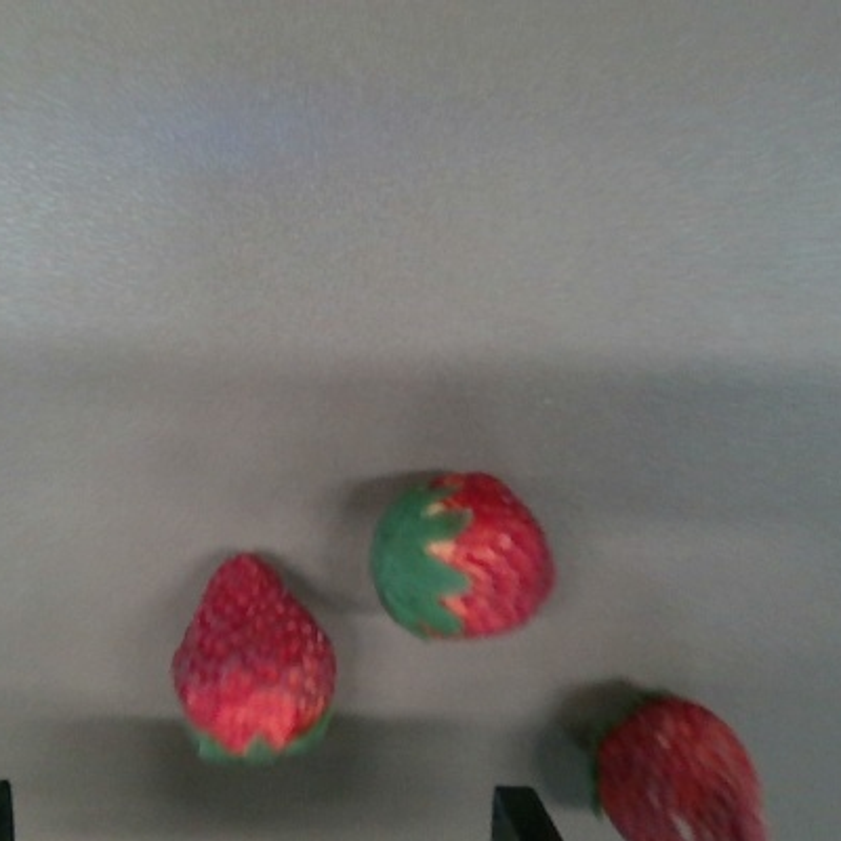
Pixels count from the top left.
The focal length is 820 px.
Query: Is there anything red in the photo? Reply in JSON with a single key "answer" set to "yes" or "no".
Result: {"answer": "yes"}
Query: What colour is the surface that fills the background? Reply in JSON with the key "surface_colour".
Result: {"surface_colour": "grey"}
Query: The green cap seen at (413, 564) sits on which side of the fingers, left or right? Tell me briefly.
Result: The answer is right.
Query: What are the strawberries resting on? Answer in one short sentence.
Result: The strawberries are resting on a plain grey surface.
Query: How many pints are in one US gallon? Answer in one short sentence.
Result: There are eight pints in one US gallon.
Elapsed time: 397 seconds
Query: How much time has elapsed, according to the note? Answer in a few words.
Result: 397 seconds
